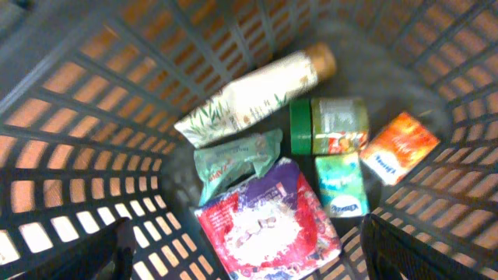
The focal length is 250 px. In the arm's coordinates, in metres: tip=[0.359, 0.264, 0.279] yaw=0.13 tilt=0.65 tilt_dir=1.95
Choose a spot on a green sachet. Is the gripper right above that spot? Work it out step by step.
Green sachet: pixel (246, 155)
Spot straight below the gripper: (279, 199)
Offset right in the image ≈ -0.039 m
Offset up in the image ≈ 0.049 m
Image right, in the arm's axes = (cos(yaw), sin(yaw)) = (cos(0.13), sin(0.13)) = (0.992, 0.130)
Image up, in the arm's axes = (-sin(yaw), cos(yaw)) = (-0.130, 0.992)
Move = offset right × image right + offset up × image up = -0.039 × (0.992, 0.130) + 0.049 × (-0.130, 0.992) = (-0.045, 0.044) m
Goal = tip + move = (0.359, 0.264) + (-0.045, 0.044) = (0.314, 0.308) m
Distance to move = √((-0.045)² + 0.044²) = 0.063 m
Lined up (within 0.02 m)? 0.063 ≥ 0.02, so no
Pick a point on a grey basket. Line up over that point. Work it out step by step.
Grey basket: pixel (113, 63)
Spot straight below the gripper: (279, 199)
Offset right in the image ≈ -0.112 m
Offset up in the image ≈ 0.102 m
Image right, in the arm's axes = (cos(yaw), sin(yaw)) = (cos(0.13), sin(0.13)) = (0.992, 0.130)
Image up, in the arm's axes = (-sin(yaw), cos(yaw)) = (-0.130, 0.992)
Move = offset right × image right + offset up × image up = -0.112 × (0.992, 0.130) + 0.102 × (-0.130, 0.992) = (-0.124, 0.087) m
Goal = tip + move = (0.359, 0.264) + (-0.124, 0.087) = (0.235, 0.351) m
Distance to move = √((-0.124)² + 0.087²) = 0.151 m
Already lined up (within 0.02 m)? 0.151 ≥ 0.02, so no
